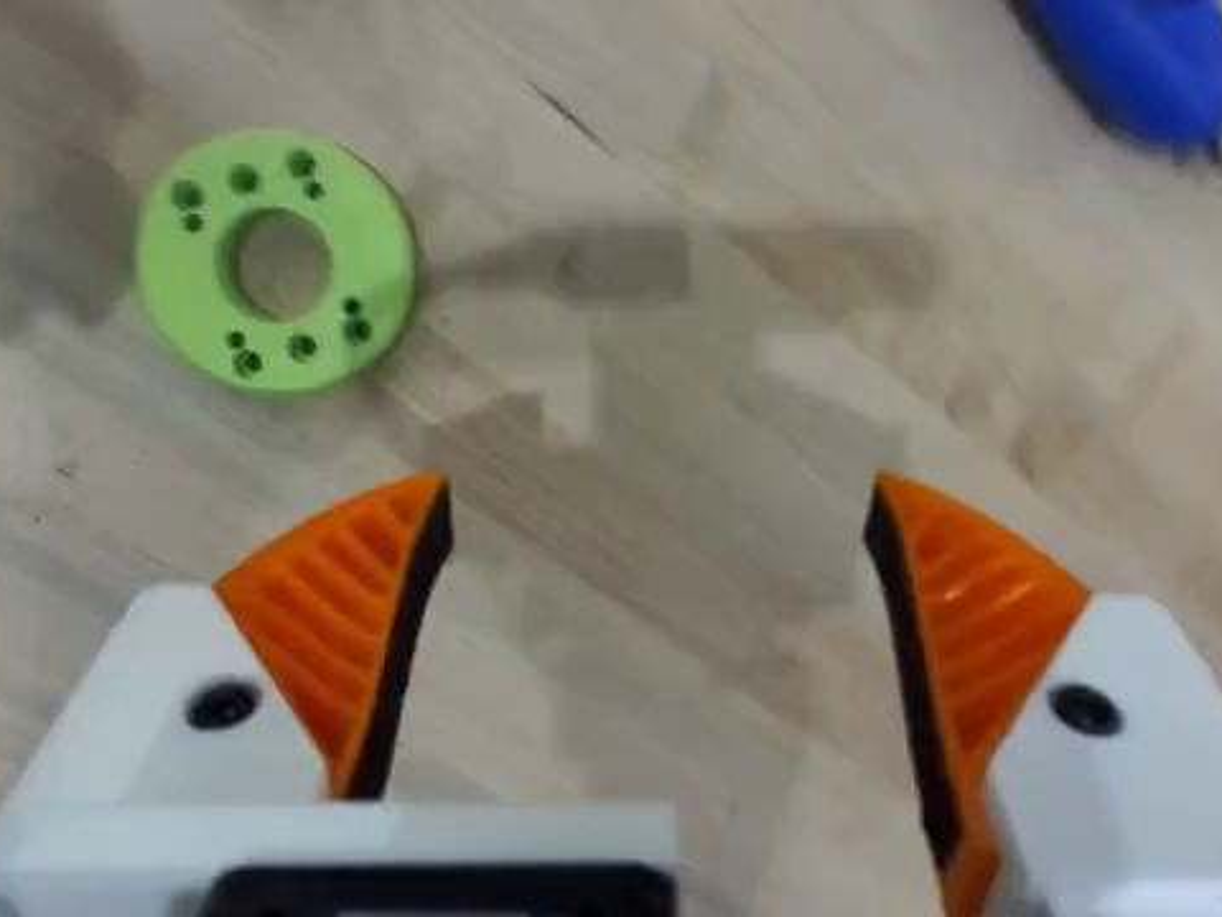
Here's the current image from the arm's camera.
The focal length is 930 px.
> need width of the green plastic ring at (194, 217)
90 millimeters.
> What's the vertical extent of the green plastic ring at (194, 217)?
18 millimeters.
